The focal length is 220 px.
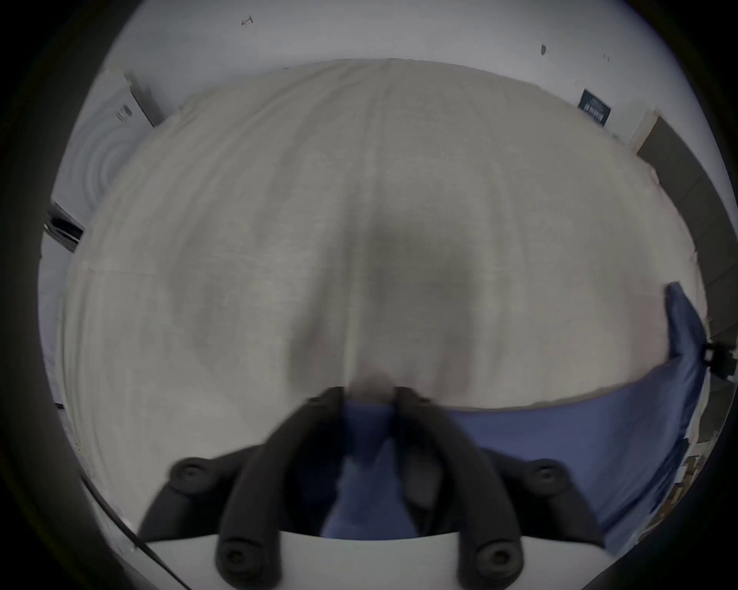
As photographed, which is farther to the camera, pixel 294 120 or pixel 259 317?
pixel 294 120

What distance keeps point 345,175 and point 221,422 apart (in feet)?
0.592

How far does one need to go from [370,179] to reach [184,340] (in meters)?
0.168

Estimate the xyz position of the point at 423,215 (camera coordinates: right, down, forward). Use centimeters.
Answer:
(3.4, -5.1, 13.0)

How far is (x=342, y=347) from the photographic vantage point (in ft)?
0.347

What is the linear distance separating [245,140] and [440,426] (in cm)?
29.3

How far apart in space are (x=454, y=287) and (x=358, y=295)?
53mm

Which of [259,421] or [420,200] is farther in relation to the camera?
[420,200]

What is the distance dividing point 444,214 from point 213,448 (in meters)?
0.205

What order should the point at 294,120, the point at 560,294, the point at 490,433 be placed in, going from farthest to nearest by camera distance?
the point at 294,120
the point at 560,294
the point at 490,433

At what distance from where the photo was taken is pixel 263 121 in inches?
7.38

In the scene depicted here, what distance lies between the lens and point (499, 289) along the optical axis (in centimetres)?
11.4

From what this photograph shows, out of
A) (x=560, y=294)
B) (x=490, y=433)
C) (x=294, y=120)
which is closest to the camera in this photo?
(x=490, y=433)

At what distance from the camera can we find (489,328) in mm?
107

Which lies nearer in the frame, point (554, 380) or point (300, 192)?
point (554, 380)

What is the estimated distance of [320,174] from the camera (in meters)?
0.144

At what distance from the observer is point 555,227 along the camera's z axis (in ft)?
0.426

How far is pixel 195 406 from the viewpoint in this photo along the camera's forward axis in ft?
0.306

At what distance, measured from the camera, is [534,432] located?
0.087m

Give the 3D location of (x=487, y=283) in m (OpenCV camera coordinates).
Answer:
(0.068, -0.007, 0.115)

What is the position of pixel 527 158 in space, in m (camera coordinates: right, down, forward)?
(0.164, -0.143, 0.158)

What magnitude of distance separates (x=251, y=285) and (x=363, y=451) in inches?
4.30

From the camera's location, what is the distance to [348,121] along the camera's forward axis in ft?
0.564
